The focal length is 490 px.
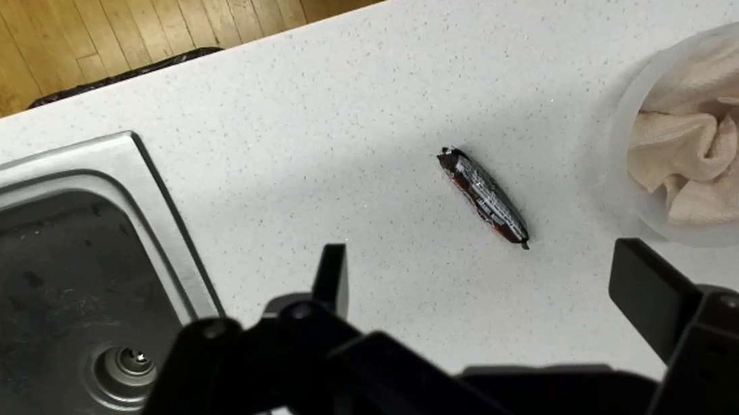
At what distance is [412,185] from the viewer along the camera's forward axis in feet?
1.65

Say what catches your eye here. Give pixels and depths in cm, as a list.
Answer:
- white kitchen counter (330,184): 50.0 cm
- dark wrapped bar (483,197): 48.9 cm

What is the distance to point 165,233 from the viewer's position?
0.51 m

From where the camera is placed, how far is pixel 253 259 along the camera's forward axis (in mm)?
523

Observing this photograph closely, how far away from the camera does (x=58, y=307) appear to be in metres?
0.57

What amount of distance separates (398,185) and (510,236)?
12.5 centimetres

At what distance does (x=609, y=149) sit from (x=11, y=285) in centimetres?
65.1

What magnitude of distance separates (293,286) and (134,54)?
1.17m

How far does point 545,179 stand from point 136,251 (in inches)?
17.23

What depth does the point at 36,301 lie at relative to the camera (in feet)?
1.84

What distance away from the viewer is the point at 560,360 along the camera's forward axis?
0.58m

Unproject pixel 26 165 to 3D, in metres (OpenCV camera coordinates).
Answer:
(-0.323, -0.040, 0.477)

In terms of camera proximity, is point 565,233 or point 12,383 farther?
point 12,383

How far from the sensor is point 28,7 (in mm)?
1361

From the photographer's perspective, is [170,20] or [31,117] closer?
[31,117]

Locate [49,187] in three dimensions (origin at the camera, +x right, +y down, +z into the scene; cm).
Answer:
(-30.9, -1.9, 48.9)

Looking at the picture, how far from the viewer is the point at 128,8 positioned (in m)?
1.38

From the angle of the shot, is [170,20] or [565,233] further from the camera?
[170,20]
